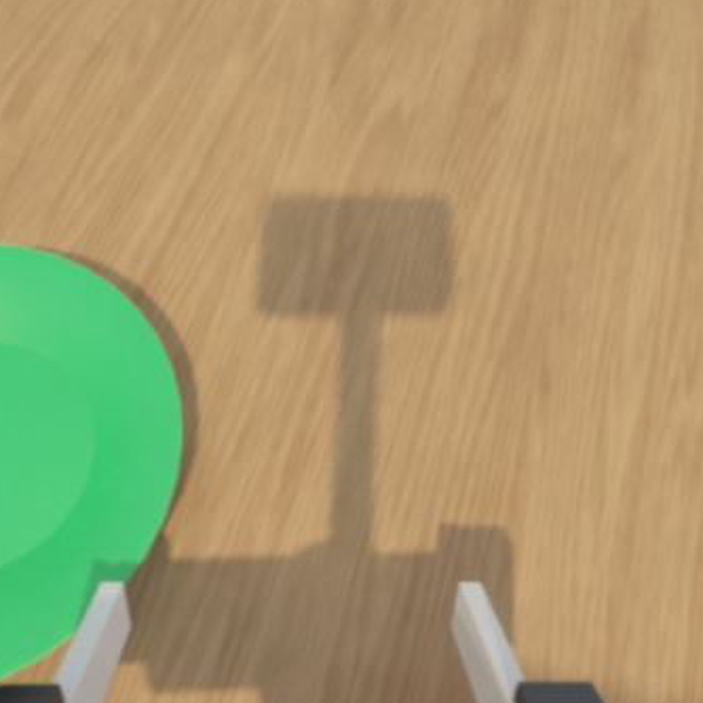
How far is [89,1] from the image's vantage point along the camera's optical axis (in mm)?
241

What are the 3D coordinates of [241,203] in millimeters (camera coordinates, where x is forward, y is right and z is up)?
(209, -47, 59)

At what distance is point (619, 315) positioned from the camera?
21.6cm

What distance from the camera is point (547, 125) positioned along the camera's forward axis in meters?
0.253

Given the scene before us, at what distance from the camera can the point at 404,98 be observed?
24.6 centimetres

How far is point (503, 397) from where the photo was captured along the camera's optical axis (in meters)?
0.193

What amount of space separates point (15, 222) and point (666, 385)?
0.264m

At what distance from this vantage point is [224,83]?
233mm

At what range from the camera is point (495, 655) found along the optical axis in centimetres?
11.1

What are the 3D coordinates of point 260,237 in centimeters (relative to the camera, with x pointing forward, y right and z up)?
(20.4, -3.9, 4.4)

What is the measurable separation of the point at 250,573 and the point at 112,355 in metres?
0.087

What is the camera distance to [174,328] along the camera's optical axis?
18.2cm

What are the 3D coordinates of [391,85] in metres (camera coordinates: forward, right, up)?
(0.248, 0.016, 0.120)

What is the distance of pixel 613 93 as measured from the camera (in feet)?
0.878
